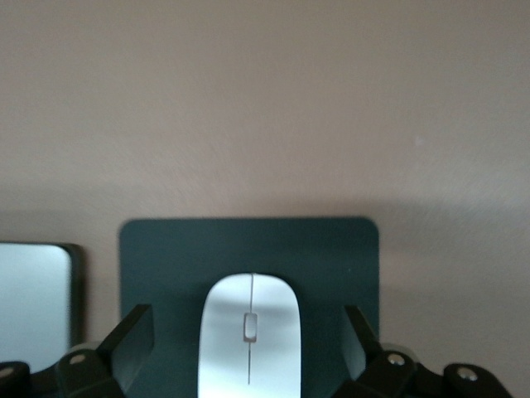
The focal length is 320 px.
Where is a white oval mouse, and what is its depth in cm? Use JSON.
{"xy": [251, 340], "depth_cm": 18.2}
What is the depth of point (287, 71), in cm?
20.1
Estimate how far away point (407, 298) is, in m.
0.20
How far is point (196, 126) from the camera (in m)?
0.20
